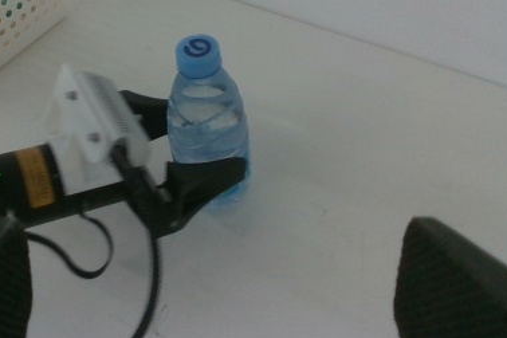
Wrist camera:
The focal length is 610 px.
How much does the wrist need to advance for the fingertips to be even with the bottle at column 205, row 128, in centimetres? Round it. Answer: roughly 31 centimetres
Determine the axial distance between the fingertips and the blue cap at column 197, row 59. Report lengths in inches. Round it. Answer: roughly 11 inches
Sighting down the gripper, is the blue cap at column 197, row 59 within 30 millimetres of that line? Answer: no
